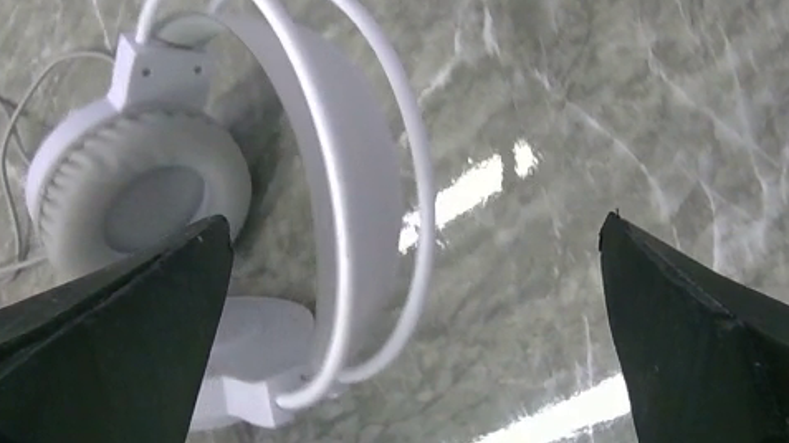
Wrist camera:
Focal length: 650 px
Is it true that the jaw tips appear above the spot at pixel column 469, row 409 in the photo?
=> Yes.
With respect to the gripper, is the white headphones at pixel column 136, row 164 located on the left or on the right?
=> I'd say left.
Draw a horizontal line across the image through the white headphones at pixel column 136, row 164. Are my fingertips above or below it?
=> In the image, the fingertips are below the white headphones at pixel column 136, row 164.
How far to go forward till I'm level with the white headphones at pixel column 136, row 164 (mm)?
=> Around 89 mm to go.
